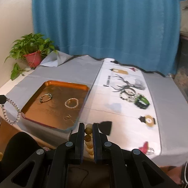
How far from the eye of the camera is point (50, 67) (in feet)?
2.139

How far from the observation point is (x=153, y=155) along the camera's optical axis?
0.222m

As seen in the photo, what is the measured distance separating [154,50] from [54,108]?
723 mm

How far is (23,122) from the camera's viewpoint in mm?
301

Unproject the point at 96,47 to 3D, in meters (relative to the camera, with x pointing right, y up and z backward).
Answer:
(0.028, 0.370, -0.683)

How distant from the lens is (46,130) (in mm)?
276

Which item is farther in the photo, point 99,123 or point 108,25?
point 108,25

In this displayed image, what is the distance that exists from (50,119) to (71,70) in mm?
391

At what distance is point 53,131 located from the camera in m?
0.274

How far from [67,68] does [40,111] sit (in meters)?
0.400

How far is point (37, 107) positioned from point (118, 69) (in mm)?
582

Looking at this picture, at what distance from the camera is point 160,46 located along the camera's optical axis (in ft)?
1.631

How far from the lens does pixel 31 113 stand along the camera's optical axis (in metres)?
0.322

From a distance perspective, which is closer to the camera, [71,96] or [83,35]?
[71,96]

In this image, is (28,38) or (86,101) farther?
(28,38)

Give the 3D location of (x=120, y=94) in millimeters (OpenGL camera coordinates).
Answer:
(124, 1, -439)

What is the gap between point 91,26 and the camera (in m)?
0.606
